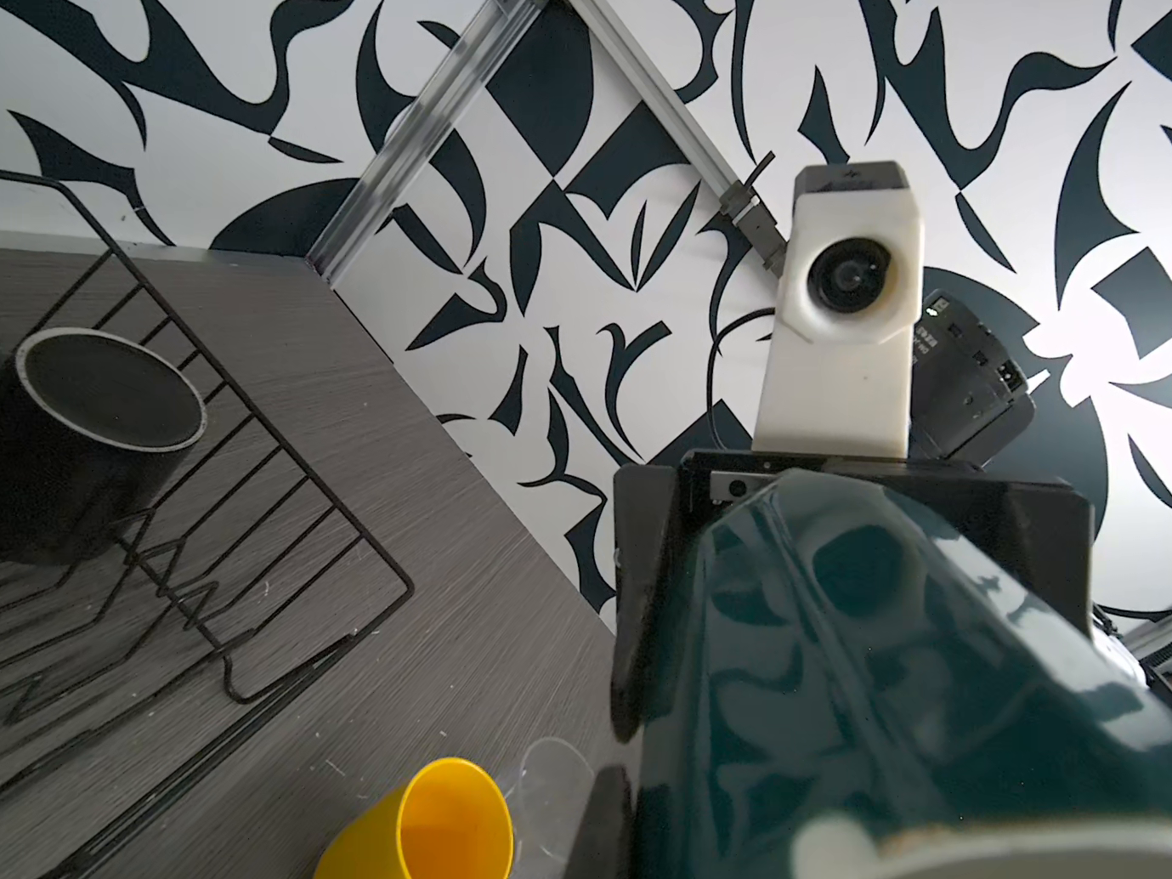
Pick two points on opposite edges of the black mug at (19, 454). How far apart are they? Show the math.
Actual span ≈ 10.9 cm
Endpoints: (18, 345), (21, 562)
Span in pixels = √((21 − 18)² + (562 − 345)²) = 217 px
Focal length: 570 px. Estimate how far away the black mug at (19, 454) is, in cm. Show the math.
Distance from the camera = focal length × actual span / span in pixels = 570 × 10.9 / 217 = 28.6 cm
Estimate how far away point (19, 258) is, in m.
0.442
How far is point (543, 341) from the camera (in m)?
0.789
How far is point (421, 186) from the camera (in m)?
0.768
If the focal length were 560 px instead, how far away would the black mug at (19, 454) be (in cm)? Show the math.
Distance from the camera = focal length × actual span / span in pixels = 560 × 10.9 / 217 = 28.1 cm
